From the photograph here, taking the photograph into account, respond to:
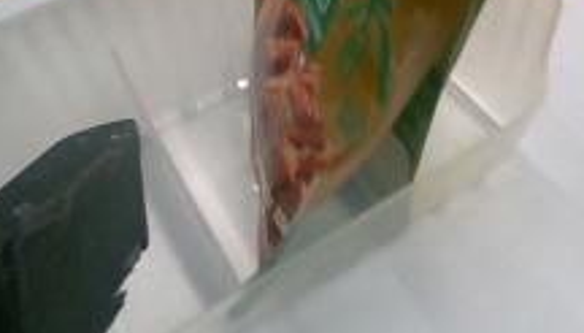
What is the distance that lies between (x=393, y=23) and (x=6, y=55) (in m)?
0.182

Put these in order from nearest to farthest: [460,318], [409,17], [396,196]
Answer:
1. [409,17]
2. [396,196]
3. [460,318]

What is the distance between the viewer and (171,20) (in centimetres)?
28.9

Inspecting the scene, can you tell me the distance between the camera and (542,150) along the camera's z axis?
11.53 inches

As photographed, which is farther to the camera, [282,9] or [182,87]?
[182,87]

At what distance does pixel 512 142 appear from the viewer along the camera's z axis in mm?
270

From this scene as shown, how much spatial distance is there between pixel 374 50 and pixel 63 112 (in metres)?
0.183

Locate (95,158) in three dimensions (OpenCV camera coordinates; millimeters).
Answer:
(-26, -1, 81)

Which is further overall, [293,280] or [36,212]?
[293,280]

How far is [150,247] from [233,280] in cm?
4.5

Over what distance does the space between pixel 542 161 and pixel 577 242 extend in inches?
1.79

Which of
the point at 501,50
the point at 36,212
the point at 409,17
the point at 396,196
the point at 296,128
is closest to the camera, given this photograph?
the point at 36,212

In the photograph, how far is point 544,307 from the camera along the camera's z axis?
0.249 metres

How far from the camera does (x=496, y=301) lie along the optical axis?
253mm

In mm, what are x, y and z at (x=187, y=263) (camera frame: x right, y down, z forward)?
(-48, 45, 283)

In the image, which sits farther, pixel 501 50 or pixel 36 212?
pixel 501 50

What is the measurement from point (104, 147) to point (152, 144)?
0.798 ft

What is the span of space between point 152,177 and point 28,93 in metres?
0.072

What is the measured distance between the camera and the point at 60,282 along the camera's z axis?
72 millimetres

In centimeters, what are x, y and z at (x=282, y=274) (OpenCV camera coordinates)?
(-0.3, 4.1, 23.0)

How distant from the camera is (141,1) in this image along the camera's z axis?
10.85 inches

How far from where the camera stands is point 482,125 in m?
0.308

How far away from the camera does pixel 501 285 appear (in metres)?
0.257
